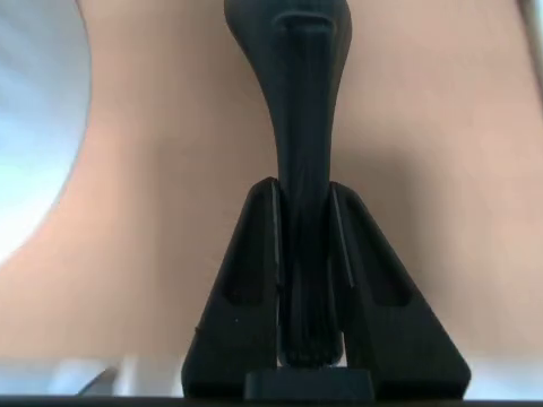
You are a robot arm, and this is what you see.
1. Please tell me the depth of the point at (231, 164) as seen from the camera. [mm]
168 millimeters or so.
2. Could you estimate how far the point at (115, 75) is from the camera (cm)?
It's 18.1 centimeters away.
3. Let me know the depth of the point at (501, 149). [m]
It's roughly 0.154 meters from the lens.
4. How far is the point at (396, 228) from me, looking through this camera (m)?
Roughly 0.154 meters.
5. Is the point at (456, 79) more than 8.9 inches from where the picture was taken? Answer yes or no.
no
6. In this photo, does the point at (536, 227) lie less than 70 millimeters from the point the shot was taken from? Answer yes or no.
no
